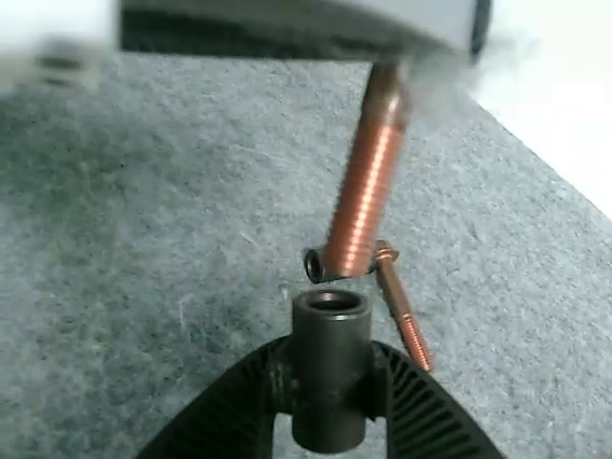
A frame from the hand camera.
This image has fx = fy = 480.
The black sleeve — how wide is it in reality?
Answer: Maybe 2.5 cm.
How long is the black sleeve, as best you can tell?
Answer: Somewhere around 3.9 cm.
